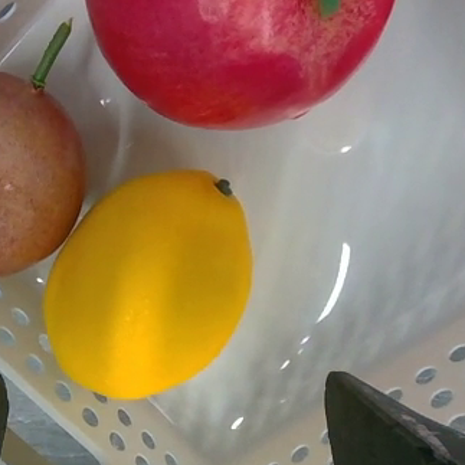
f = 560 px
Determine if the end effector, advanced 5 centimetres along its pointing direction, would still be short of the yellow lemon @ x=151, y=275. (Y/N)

N

